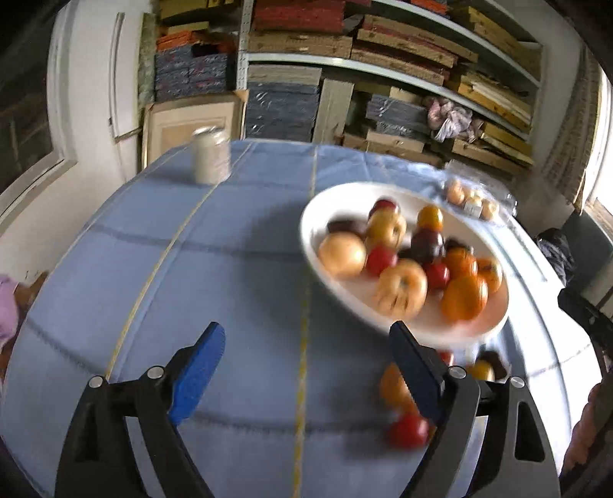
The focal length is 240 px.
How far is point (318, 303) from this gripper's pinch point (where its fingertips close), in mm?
77

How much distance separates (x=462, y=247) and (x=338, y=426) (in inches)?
8.85

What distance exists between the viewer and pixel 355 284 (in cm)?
21.4

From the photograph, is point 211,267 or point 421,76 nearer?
point 211,267

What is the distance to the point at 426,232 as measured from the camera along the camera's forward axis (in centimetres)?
24.2

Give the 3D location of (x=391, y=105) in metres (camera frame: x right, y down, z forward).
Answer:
(0.452, -0.843, 1.019)

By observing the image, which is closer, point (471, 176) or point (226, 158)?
point (226, 158)

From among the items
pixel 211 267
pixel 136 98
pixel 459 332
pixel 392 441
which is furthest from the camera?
pixel 136 98

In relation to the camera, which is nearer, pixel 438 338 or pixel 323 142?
pixel 438 338

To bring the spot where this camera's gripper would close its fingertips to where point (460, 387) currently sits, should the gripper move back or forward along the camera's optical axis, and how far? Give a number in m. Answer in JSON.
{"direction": "back", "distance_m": 0.072}

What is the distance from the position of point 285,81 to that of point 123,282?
1252 mm

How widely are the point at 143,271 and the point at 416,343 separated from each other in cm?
24.9

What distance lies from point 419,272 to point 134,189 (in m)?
0.438

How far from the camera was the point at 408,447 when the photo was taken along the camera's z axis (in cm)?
11.0

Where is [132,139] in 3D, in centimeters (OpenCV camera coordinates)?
(-104.9, -72.5, 97.7)

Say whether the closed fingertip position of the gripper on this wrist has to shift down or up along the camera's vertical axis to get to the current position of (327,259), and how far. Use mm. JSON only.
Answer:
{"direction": "up", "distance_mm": 36}

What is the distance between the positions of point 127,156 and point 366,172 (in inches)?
54.16

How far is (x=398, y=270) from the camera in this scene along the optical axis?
0.188 metres

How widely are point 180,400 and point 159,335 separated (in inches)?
5.11

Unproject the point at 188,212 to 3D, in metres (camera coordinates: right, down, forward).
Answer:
(-0.162, -0.066, 0.287)

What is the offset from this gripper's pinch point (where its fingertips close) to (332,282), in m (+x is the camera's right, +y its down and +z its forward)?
(0.019, -0.018, 0.047)

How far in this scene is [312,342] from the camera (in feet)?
0.587

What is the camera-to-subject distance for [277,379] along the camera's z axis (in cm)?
15.3

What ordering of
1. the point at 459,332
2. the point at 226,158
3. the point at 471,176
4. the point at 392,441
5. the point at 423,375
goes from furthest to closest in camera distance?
the point at 471,176
the point at 226,158
the point at 459,332
the point at 392,441
the point at 423,375

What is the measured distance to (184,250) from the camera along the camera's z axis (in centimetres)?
23.5

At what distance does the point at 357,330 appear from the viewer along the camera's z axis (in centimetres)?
19.1

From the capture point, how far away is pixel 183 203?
299 mm
